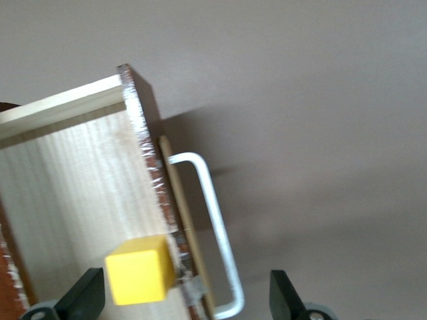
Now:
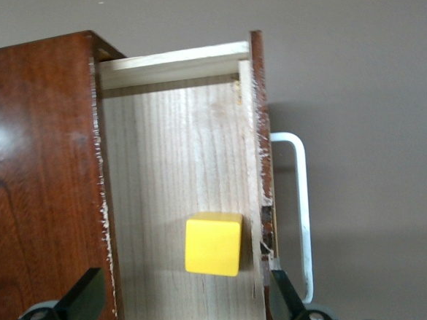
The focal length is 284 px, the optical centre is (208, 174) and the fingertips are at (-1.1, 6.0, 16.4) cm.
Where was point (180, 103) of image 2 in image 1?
[84, 138]
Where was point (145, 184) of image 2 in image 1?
[69, 223]
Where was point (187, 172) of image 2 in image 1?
[106, 204]
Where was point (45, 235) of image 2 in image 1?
out of view
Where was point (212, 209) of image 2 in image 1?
[139, 235]
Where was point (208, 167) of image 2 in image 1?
[125, 195]
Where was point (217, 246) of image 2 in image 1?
[142, 275]
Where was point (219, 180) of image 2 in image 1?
[138, 206]
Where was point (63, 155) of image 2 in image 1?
out of view
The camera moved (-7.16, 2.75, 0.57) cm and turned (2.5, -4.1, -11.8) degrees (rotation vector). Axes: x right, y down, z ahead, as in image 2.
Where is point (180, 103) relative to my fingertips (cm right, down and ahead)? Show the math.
In image 1: (84, 138)
Lens distortion: small
Without the rotation = (84, 138) rotated by (-2.5, 4.1, 11.8) degrees = (116, 130)
Disparity in x = 116 − 180 = -64 px
Pixels from centre = 116 − 208 = -92 px
Depth = (focal length × move right − pixels from centre × move ahead) ÷ disparity = (284 × (-7.16) − (-92) × 0.57) ÷ (-64) = (-2033.44 − (-52.44)) ÷ (-64) = -1981 ÷ (-64) = 31.0 cm
Right of the camera = (x − centre x) × depth ÷ focal length = (180 − 208) × 31.0 ÷ 284 = -3.1 cm
Down from the camera = (y − centre y) × depth ÷ focal length = (103 − 174) × 31.0 ÷ 284 = -7.8 cm
Offset = (right, down, depth) − fingertips = (-3.1, -7.8, 31.0) − (-1.1, 6.0, 16.4) = (-2.0, -13.8, 14.6) cm
Would closing now pinch that exact spot? no
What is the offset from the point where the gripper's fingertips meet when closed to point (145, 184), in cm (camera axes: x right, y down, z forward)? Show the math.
In image 1: (69, 223)
Lens distortion: small
Without the rotation = (69, 223) rotated by (-2.5, 4.1, 11.8) degrees = (84, 207)
Disparity in x = 84 − 145 = -61 px
Pixels from centre = 84 − 208 = -124 px
Depth = (focal length × move right − pixels from centre × move ahead) ÷ disparity = (284 × (-7.16) − (-124) × 0.57) ÷ (-61) = (-2033.44 − (-70.68)) ÷ (-61) = -1962.76 ÷ (-61) = 32.2 cm
Right of the camera = (x − centre x) × depth ÷ focal length = (145 − 208) × 32.2 ÷ 284 = -7.1 cm
Down from the camera = (y − centre y) × depth ÷ focal length = (184 − 174) × 32.2 ÷ 284 = 1.1 cm
Offset = (right, down, depth) − fingertips = (-7.1, 1.1, 32.2) − (-1.1, 6.0, 16.4) = (-6.0, -4.9, 15.8) cm
Would closing now pinch that exact spot? no
